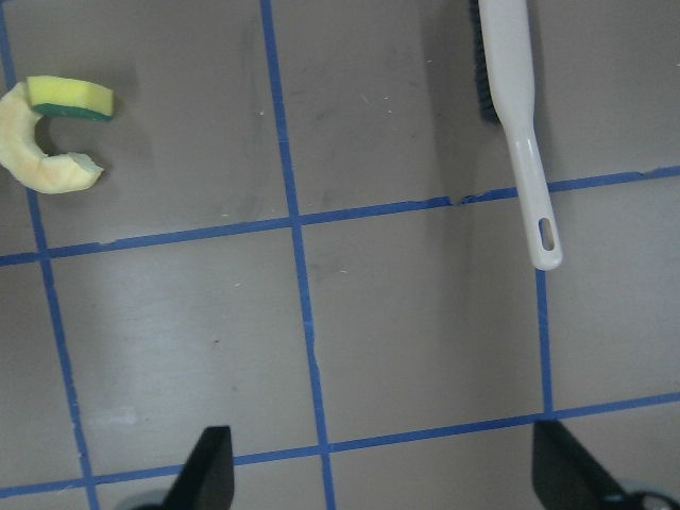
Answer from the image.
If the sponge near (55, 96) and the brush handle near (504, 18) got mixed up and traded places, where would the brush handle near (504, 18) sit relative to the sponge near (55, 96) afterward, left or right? left
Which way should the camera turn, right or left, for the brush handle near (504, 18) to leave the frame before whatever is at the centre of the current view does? left
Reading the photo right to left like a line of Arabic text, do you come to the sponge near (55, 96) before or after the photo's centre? after
